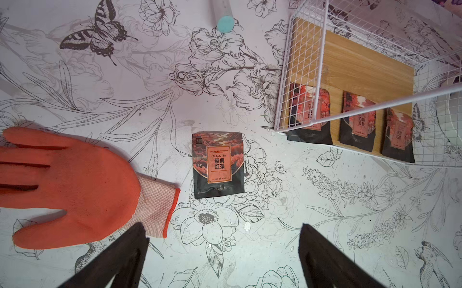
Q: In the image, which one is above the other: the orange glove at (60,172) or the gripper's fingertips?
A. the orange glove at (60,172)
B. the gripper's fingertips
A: A
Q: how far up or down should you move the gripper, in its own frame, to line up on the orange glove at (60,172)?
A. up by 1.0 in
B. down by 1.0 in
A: B
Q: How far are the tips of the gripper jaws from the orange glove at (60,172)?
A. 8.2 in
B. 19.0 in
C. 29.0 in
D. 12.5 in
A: A
